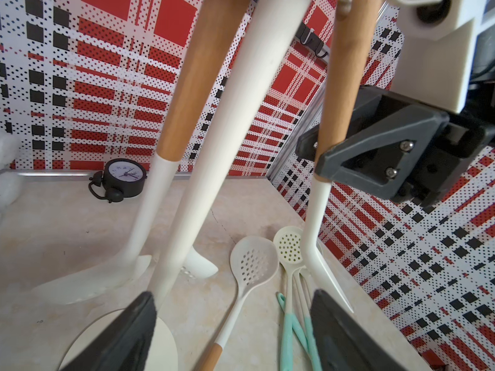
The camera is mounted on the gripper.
(1) Tell me how far the end effector's fingertips are from the wooden handle at (x=355, y=22). Measure in centimetres.
Solution: 13.4 cm
